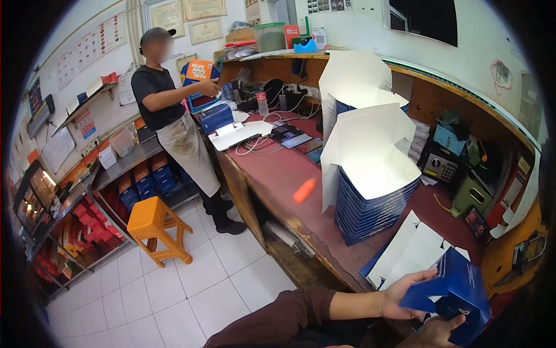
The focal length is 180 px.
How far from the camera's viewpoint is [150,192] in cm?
140.9

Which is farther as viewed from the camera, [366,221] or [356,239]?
[356,239]

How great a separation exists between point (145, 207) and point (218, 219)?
0.601m

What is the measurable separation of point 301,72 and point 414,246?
1.321 m

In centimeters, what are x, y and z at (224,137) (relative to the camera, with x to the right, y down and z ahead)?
(-32.7, -26.4, 97.0)

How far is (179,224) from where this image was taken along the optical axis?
1250 millimetres

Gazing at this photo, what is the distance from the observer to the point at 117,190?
1.229 meters

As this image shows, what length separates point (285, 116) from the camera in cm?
109.9

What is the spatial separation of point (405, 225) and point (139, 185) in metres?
1.958

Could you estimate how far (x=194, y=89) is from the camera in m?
0.721

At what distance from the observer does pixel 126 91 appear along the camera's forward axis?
1.098m

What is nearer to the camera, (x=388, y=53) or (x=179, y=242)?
(x=388, y=53)

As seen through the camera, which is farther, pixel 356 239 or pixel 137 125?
pixel 137 125

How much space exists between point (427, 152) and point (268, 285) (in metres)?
1.197

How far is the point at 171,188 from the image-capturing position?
4.963 feet

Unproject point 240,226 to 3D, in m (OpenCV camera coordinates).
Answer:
(-0.347, 0.369, 1.452)

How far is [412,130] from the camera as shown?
0.338 metres

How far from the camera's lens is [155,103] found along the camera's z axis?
2.065 feet

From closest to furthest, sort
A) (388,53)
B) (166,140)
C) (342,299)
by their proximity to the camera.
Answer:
(342,299), (388,53), (166,140)

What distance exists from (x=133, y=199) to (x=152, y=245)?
556mm

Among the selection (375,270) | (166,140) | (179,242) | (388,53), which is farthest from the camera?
(179,242)

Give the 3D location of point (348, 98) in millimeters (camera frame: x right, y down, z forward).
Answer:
(182, -230, 418)

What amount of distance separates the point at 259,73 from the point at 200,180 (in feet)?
4.476
